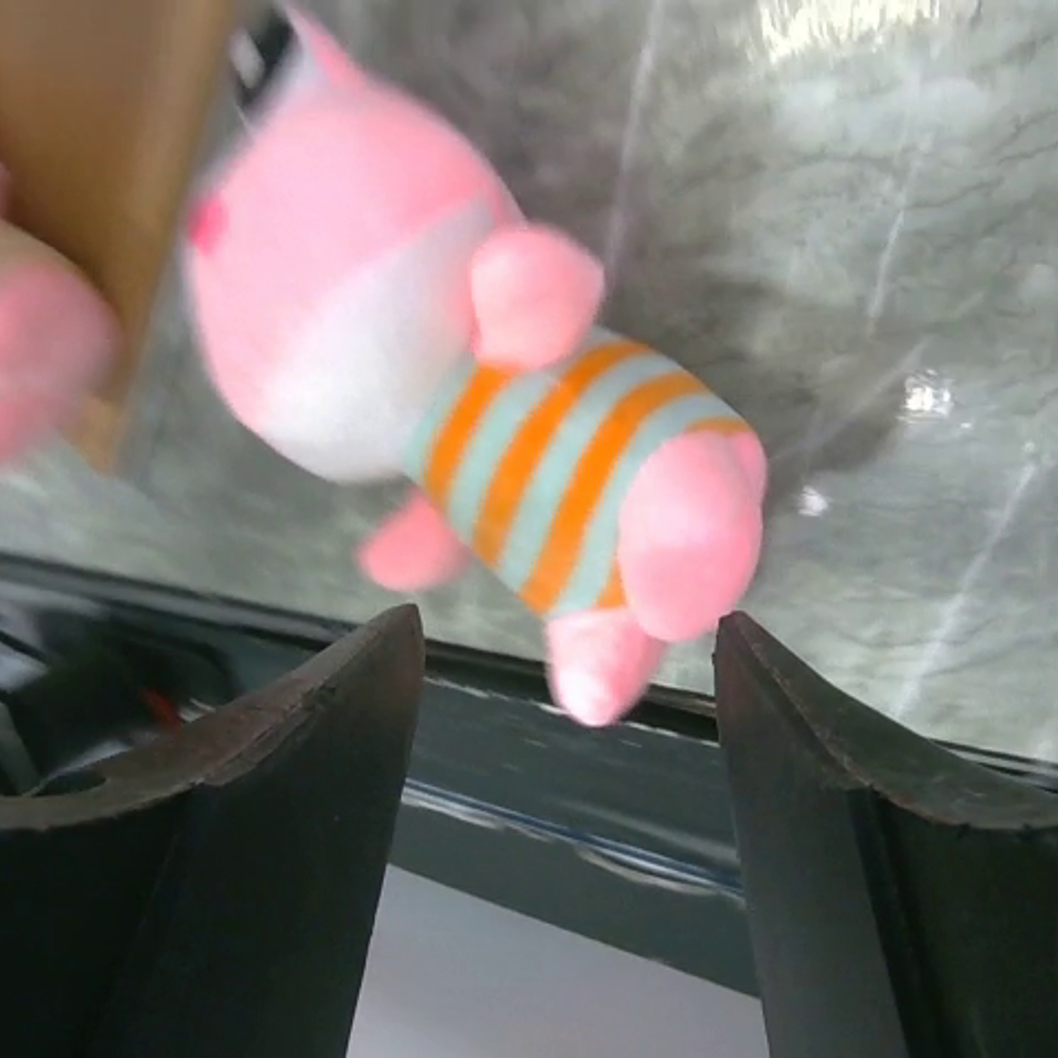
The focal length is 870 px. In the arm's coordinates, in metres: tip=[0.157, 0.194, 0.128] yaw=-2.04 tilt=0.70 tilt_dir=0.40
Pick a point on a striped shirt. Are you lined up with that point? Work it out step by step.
Striped shirt: pixel (530, 457)
Going straight down, the gripper lands at: (680, 539)
Gap right in the image ≈ -0.042 m
Gap up in the image ≈ 0.008 m
Image right, in the arm's axes = (cos(yaw), sin(yaw)) = (cos(-2.04), sin(-2.04)) = (-0.452, -0.892)
Image up, in the arm's axes = (-sin(yaw), cos(yaw)) = (0.892, -0.452)
Move = gap right × image right + gap up × image up = -0.042 × (-0.452, -0.892) + 0.008 × (0.892, -0.452) = (0.026, 0.034) m
Target = tip + move = (0.157, 0.194) + (0.026, 0.034) = (0.183, 0.228) m
Length of the move = √(0.026² + 0.034²) = 0.043 m
Lined up (within 0.02 m)? 0.043 ≥ 0.02, so no
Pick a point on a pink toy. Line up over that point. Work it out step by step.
Pink toy: pixel (397, 329)
Going straight down, the gripper lands at: (680, 539)
Gap right in the image ≈ -0.074 m
Gap up in the image ≈ 0.035 m
Image right, in the arm's axes = (cos(yaw), sin(yaw)) = (cos(-2.04), sin(-2.04)) = (-0.452, -0.892)
Image up, in the arm's axes = (-sin(yaw), cos(yaw)) = (0.892, -0.452)
Move = gap right × image right + gap up × image up = -0.074 × (-0.452, -0.892) + 0.035 × (0.892, -0.452) = (0.065, 0.050) m
Target = tip + move = (0.157, 0.194) + (0.065, 0.050) = (0.222, 0.244) m
Length of the move = √(0.065² + 0.050²) = 0.082 m
Already lined up (within 0.02 m)? 0.082 ≥ 0.02, so no
